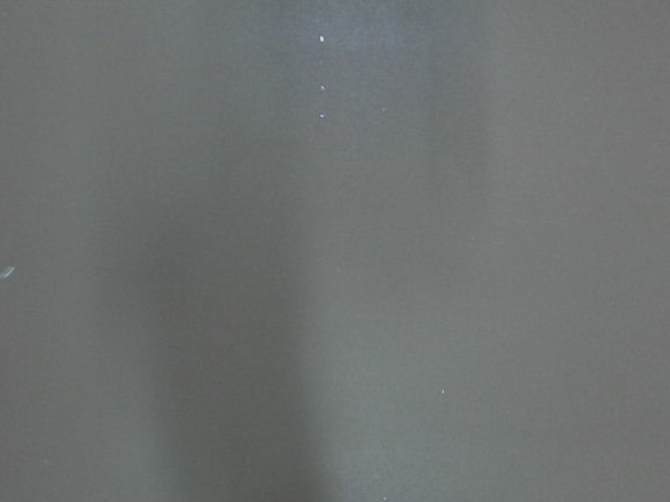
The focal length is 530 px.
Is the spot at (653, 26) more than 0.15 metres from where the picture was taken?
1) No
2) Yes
2
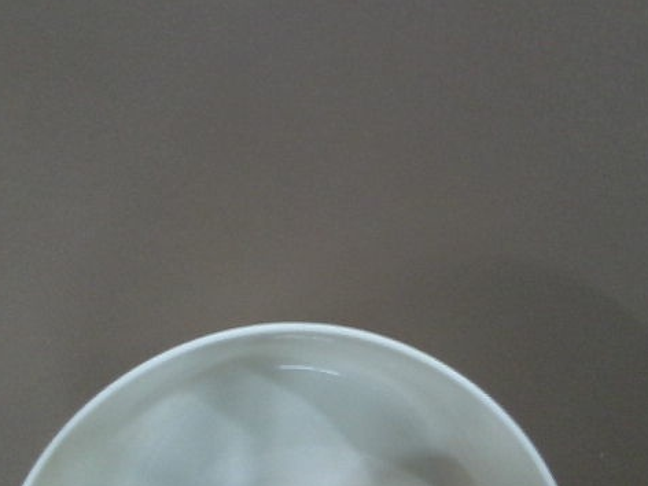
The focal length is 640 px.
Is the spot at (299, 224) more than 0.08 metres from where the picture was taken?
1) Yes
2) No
1
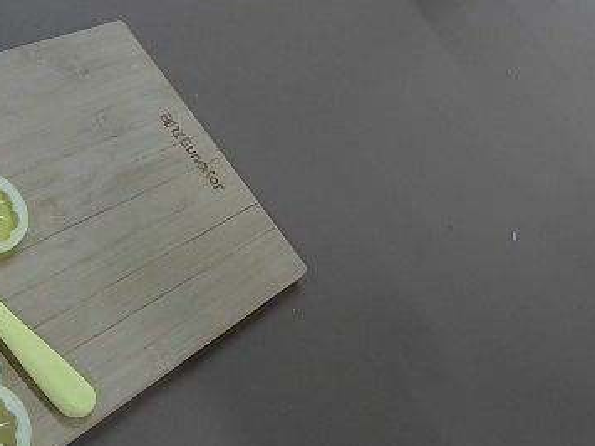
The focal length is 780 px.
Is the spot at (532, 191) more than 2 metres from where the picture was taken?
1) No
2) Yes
1
